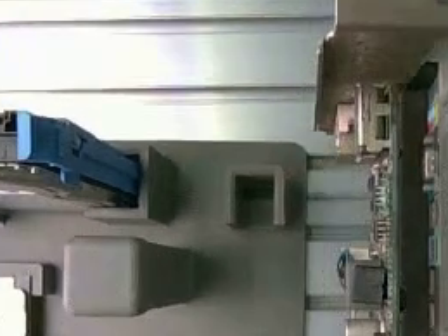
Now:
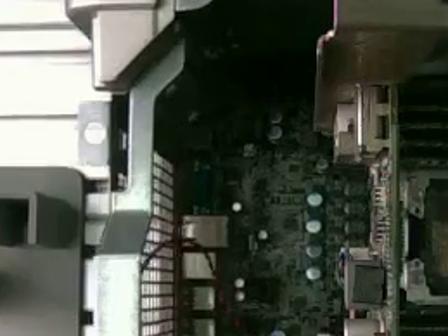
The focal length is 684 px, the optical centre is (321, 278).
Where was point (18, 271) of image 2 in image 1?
[235, 254]
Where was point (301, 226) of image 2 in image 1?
out of view
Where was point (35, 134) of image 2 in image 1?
[253, 106]
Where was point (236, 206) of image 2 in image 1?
out of view
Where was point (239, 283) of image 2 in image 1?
out of view
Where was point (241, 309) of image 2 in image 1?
out of view
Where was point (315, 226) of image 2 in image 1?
out of view
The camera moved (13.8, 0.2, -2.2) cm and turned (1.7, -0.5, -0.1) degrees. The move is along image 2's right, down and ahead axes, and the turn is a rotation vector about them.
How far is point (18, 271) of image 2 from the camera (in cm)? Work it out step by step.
Same point in image 1: (235, 254)
Lens distortion: small
Corrected for the turn = (235, 254) rotated by (-1.7, 0.5, 0.1) degrees = (241, 274)
Shift in x = 241 − 18 = 223 px
Pixels from centre = 241 − 321 = -80 px
Depth = (focal length × move right − pixels from centre × move ahead) ÷ shift = (684 × 13.8 − (-80) × (-2.2)) ÷ 223 = (9439.2 − 176) ÷ 223 = 9263.2 ÷ 223 = 41.5 cm
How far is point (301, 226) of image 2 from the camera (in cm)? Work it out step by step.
Same point in image 1: out of view, so can't triangulate
Estimated depth ≈ 38.7 cm
